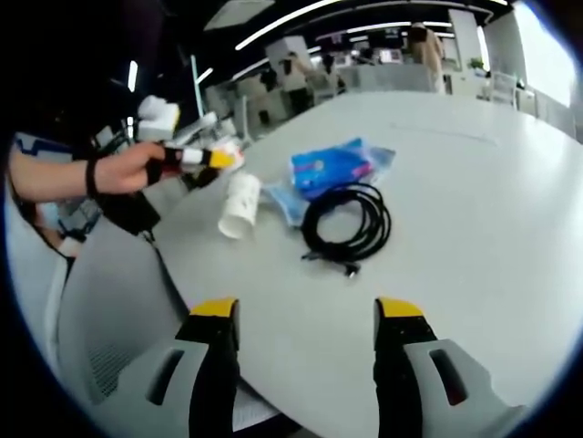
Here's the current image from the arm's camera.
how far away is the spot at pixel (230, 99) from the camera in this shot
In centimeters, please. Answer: 367.8cm
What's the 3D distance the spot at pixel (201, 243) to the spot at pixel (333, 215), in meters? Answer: 0.226m
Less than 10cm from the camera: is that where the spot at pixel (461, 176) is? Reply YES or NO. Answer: NO
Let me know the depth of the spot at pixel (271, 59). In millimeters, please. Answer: 2922mm
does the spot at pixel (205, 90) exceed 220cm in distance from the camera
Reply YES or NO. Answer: YES
